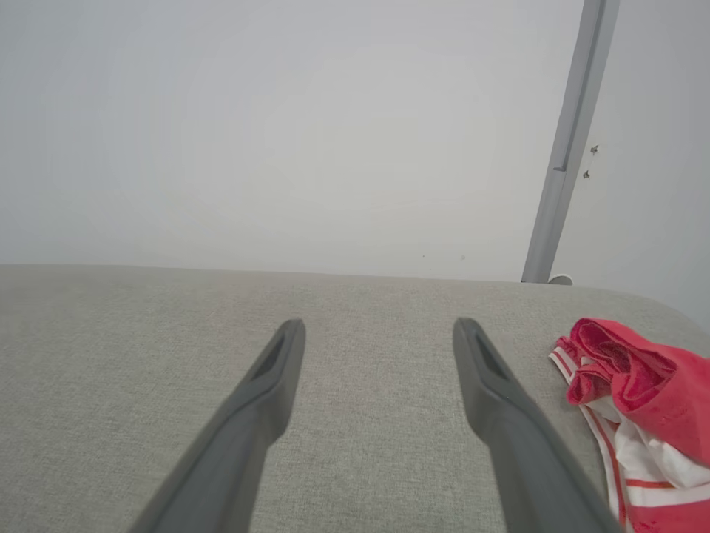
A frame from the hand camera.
Prompt: The garment at (x=696, y=422) vs the spot at pixel (x=189, y=207): is the first one farther from the camera?
Response: No.

Prompt: I'm trying to tell which is farther from the camera, the spot at pixel (x=400, y=160) or the spot at pixel (x=103, y=238). Tell me briefly.
Response: Probably the spot at pixel (x=103, y=238).

Prompt: What distance separates the spot at pixel (x=264, y=254) from the camera in centimeters? Answer in a sentence.
Response: I'd estimate 64.6 cm.

